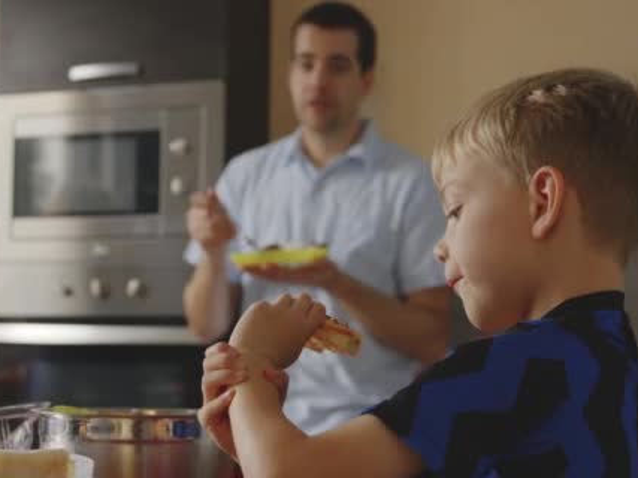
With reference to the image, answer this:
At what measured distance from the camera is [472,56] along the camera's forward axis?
281 centimetres

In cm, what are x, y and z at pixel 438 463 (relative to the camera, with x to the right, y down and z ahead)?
(8, 16, 77)

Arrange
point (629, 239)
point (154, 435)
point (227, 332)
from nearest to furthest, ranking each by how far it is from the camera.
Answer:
1. point (154, 435)
2. point (629, 239)
3. point (227, 332)

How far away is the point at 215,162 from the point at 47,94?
20.9 inches

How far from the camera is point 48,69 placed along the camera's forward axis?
2.80 m

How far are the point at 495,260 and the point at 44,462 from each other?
0.38m

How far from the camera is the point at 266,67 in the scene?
114 inches

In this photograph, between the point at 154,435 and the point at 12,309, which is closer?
the point at 154,435

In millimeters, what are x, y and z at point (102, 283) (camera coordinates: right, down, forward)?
(-537, 109, 2703)

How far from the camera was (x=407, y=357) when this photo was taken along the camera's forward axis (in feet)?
6.22

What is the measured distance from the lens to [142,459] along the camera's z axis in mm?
737

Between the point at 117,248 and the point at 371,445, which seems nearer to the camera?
the point at 371,445

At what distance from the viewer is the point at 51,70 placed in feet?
9.18

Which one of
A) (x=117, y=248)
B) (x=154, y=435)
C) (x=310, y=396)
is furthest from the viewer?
(x=117, y=248)

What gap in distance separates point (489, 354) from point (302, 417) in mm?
1098

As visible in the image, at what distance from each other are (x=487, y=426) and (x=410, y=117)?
6.95ft

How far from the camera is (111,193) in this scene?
273 cm

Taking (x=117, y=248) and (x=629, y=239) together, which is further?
(x=117, y=248)

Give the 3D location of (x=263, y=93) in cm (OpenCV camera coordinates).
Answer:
(-14, -38, 285)

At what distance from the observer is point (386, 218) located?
1.95 meters

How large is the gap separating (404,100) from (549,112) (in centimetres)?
200

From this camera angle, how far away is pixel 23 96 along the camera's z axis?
2827mm

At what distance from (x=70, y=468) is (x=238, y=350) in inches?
7.2
